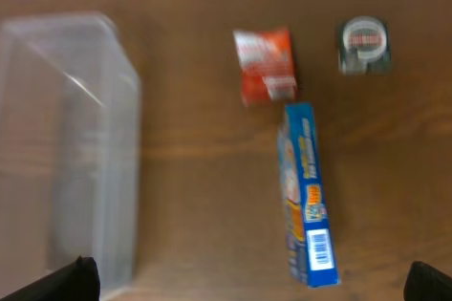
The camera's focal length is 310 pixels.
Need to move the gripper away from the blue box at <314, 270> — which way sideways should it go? left
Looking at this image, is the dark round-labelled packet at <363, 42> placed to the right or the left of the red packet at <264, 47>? right
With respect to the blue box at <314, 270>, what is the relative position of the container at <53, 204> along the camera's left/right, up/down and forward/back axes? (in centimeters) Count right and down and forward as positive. (-30.8, -4.2, +13.0)
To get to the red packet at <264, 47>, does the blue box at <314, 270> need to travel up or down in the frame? up
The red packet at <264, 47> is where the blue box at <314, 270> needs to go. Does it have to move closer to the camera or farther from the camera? farther
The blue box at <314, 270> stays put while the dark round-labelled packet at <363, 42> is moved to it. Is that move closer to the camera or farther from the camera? closer
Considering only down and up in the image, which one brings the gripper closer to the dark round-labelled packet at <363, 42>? up
